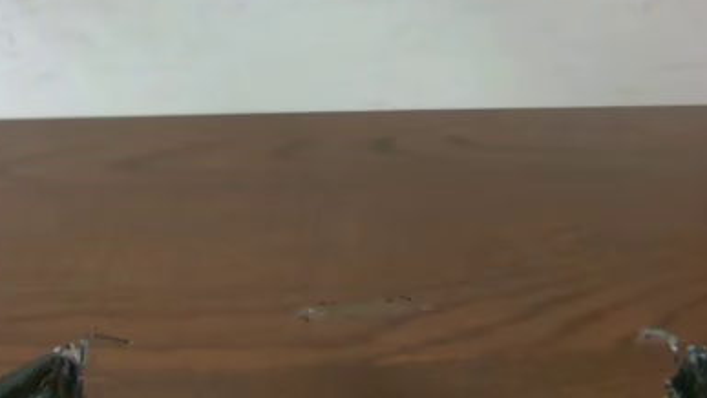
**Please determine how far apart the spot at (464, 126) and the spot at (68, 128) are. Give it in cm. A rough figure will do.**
40 cm

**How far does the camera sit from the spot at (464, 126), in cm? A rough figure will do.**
About 61 cm.

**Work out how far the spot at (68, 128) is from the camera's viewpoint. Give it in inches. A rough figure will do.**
About 23 in.

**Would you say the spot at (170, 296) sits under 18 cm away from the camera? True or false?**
false

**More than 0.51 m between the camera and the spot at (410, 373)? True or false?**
false

